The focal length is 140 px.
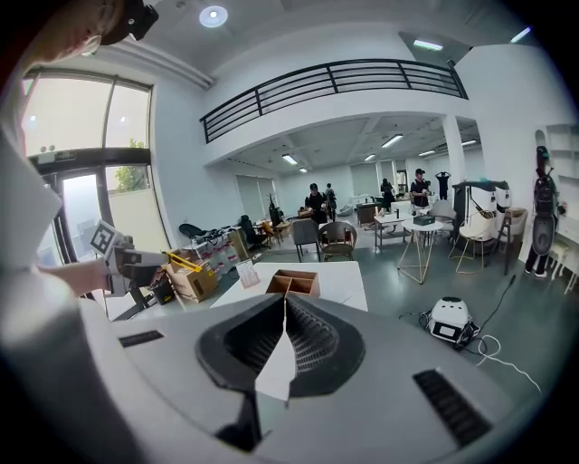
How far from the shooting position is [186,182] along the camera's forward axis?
246.3 centimetres

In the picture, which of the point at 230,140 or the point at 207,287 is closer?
the point at 207,287

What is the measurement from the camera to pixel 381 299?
48.93 inches

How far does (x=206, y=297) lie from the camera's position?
1.837m

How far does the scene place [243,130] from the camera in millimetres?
2343

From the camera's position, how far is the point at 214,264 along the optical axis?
7.602ft

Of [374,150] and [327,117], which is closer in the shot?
[327,117]

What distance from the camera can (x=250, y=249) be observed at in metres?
4.233

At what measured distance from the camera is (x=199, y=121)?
2.635 meters

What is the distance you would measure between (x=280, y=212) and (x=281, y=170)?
183.1cm

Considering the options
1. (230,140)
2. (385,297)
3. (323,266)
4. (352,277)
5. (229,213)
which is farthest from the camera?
(229,213)

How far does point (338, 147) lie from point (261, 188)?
3.375 metres

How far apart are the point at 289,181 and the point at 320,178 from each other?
136.6 centimetres

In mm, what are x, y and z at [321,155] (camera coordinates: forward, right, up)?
(4859, 1285, 2818)

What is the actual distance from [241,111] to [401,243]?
442.8 cm

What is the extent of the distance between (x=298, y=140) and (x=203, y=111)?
2.805 meters

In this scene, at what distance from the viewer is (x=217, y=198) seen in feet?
10.818

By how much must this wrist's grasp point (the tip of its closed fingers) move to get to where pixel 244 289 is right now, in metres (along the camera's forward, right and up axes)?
(0.602, -0.237, -0.289)

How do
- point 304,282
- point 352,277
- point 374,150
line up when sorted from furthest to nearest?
point 374,150, point 352,277, point 304,282

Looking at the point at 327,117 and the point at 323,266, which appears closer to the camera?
the point at 323,266

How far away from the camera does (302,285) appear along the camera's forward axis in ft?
1.769

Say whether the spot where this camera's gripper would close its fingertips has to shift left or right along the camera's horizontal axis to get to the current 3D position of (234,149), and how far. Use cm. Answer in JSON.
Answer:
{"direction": "left", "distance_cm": 110.6}

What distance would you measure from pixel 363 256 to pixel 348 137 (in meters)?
3.180

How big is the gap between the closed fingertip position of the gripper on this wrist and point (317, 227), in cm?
193.7

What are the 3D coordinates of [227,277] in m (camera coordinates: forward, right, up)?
(2.382, -1.149, -0.935)

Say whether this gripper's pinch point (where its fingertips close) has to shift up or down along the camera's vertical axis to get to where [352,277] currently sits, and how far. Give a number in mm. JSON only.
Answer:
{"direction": "down", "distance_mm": 196}

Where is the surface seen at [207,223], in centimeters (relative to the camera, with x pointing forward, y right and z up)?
(295.1, -189.9, 11.5)
